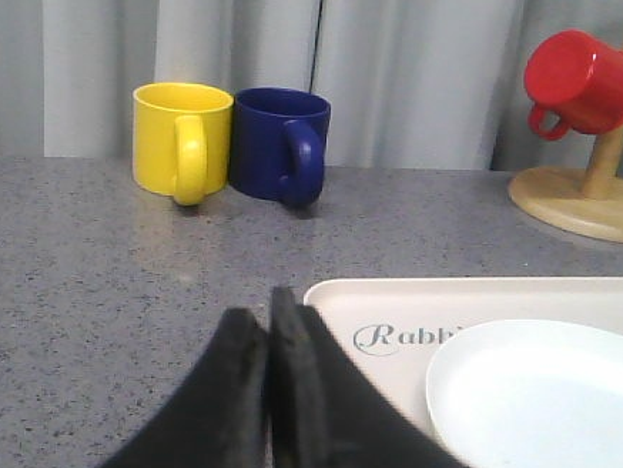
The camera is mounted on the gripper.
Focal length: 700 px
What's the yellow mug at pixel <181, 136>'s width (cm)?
8.4 centimeters
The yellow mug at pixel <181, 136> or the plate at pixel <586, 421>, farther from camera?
The yellow mug
